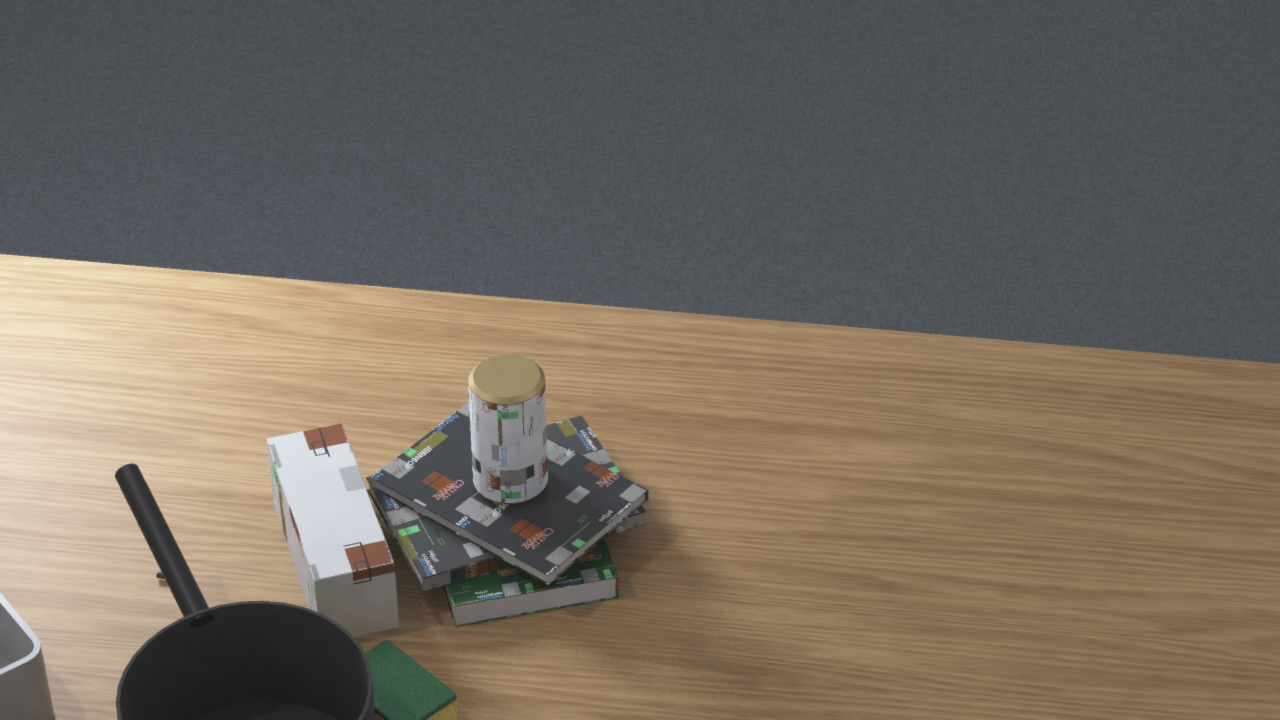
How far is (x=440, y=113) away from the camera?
4.593 meters

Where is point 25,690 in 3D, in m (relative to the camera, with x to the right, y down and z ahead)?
(-0.501, 0.269, 2.241)

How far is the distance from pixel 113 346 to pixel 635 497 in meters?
0.582

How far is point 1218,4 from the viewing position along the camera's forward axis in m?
4.863

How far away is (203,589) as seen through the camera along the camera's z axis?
2406mm

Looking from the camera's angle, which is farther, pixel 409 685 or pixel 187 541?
pixel 187 541

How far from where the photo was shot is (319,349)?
266.6 cm

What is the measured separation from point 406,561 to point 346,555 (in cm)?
8.2

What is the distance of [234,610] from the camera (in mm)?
2230

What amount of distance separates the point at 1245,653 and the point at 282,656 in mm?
815

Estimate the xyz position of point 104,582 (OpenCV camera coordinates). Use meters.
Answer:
(-0.470, 0.195, 2.413)

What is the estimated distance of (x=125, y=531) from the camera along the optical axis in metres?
2.464

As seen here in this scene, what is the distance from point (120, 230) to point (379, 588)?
2.128m

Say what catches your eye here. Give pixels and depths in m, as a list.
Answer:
- box [333,530]: 2.353 m
- book [518,528]: 2.388 m

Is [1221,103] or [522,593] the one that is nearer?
[522,593]

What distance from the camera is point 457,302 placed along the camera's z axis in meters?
2.724

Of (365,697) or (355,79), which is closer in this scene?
(365,697)

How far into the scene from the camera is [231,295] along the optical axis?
273.3cm
